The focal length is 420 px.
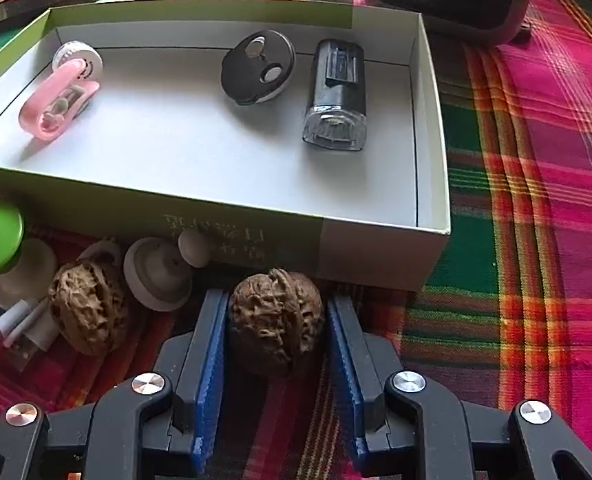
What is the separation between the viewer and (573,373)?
0.125m

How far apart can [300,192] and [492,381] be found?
0.336ft

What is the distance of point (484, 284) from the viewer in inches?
5.79

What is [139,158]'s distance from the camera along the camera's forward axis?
0.181 meters

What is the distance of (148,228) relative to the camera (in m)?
0.138

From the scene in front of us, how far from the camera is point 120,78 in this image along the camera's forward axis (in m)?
0.219

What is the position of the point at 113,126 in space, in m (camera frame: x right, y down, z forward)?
(-0.092, -0.056, 0.194)

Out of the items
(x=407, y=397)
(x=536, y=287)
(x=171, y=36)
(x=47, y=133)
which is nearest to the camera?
(x=407, y=397)

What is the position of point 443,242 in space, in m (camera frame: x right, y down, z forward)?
(0.042, 0.001, 0.117)

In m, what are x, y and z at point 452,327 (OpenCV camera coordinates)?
(0.054, 0.031, 0.138)

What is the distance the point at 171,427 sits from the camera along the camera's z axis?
7.4 centimetres

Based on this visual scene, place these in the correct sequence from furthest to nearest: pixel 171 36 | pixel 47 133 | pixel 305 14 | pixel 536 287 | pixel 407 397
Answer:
pixel 171 36
pixel 305 14
pixel 47 133
pixel 536 287
pixel 407 397

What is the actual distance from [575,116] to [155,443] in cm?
26.0

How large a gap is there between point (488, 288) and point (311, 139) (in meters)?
0.095

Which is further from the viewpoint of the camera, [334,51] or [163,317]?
[334,51]

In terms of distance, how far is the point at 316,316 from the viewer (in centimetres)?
11.3

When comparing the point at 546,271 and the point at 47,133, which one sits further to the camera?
the point at 47,133

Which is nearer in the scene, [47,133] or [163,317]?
[163,317]

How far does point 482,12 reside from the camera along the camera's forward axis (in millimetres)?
214

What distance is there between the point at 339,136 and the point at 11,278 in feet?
0.488

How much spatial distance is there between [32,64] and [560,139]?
32.1 cm

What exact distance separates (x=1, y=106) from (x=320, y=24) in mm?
196

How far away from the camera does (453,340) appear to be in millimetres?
135
